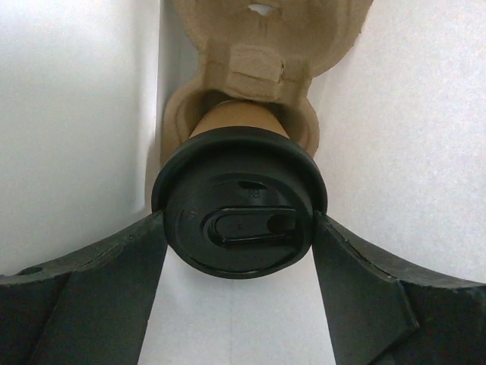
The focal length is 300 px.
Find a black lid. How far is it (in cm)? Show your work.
Pixel: (240, 192)
Edges: (163, 168), (312, 234)
Span in the image = √((312 − 163)² + (234 − 168)²) = 163 px
Actual span ≈ 7.3 cm
Depth = focal length × actual span ÷ span in the image = 300 × 7.3 ÷ 163 = 13.4 cm
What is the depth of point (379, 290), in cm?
7.1
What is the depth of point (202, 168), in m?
0.126
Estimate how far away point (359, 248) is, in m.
0.095
